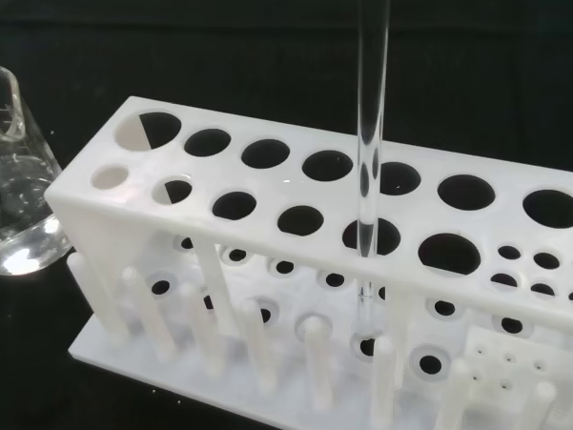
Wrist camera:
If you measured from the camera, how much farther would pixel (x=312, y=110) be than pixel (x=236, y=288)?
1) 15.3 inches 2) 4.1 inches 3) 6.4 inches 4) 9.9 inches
2)
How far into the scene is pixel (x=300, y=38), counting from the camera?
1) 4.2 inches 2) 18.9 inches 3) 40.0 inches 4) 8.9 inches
2)
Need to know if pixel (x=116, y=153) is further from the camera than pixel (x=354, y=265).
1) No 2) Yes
2)
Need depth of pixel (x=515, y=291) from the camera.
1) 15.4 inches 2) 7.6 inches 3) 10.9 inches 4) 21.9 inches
2)
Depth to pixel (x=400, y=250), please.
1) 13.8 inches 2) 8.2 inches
2)
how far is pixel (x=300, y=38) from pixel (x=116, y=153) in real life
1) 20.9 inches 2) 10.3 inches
2)
